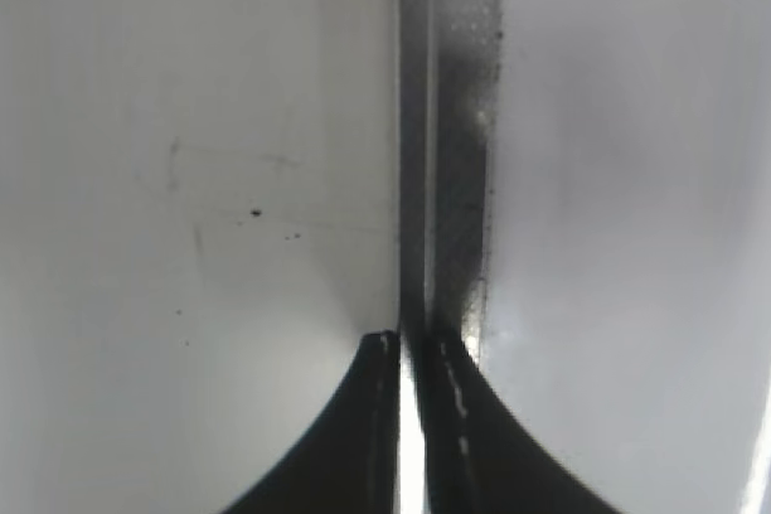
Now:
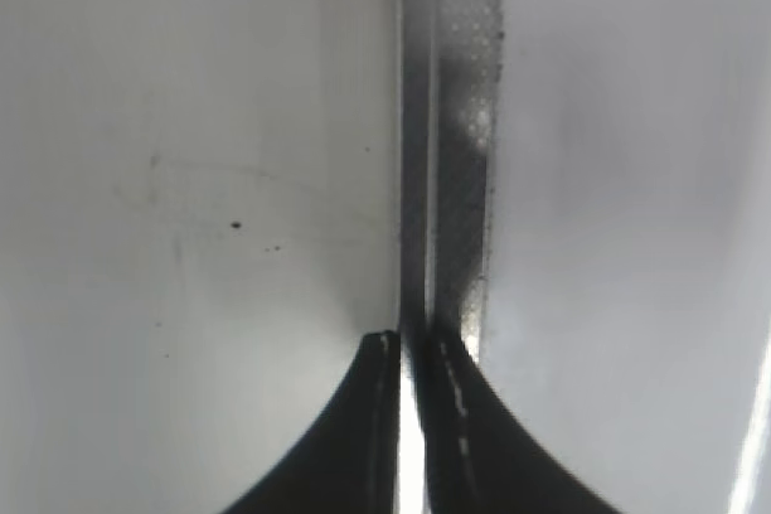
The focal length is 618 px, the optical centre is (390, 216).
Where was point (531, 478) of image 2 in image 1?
on the gripper
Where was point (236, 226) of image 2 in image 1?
[255, 213]
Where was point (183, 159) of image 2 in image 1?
[200, 149]
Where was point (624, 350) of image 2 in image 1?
[645, 340]
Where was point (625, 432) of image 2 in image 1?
[646, 423]
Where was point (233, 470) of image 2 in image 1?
[252, 460]
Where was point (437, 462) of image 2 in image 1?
on the gripper
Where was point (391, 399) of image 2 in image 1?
on the gripper
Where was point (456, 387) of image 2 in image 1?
on the gripper
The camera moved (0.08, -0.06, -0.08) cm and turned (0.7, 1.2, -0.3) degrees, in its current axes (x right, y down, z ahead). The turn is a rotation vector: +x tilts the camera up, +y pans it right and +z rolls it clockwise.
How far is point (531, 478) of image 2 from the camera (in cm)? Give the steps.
Match in image 1: it moves with the camera, so can't triangulate
Depth by eye: about 7.2 cm
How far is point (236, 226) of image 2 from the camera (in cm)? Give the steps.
Match in image 1: (255, 213)
Lens distortion: small
Without the rotation = (255, 213) rotated by (-0.7, -1.2, 0.3) degrees = (241, 220)
Shift in y = 220 - 226 = -6 px, too small to triangulate
Depth by eye: about 11.4 cm
